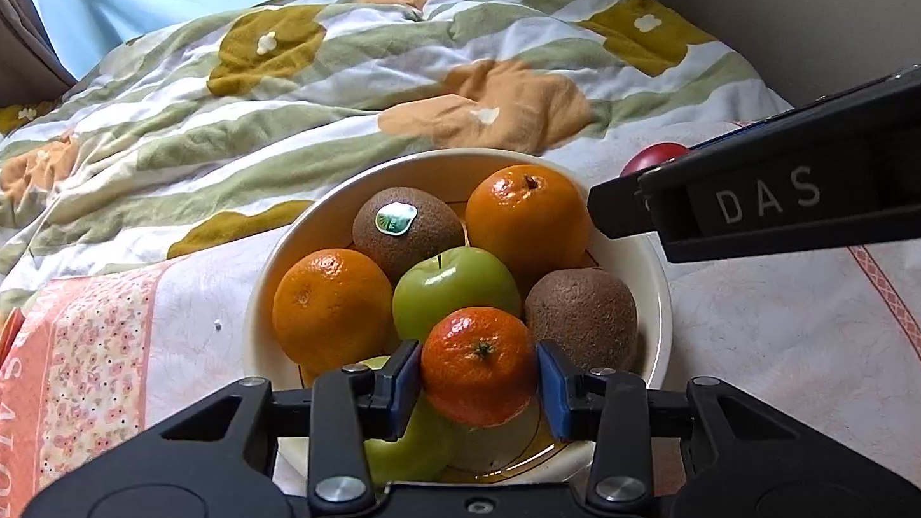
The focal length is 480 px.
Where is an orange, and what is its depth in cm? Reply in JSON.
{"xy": [479, 359], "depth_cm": 13.1}
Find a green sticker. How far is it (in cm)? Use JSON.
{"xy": [394, 218], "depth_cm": 22.9}
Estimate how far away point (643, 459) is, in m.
0.069
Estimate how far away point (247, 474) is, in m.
0.061
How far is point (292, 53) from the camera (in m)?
0.731
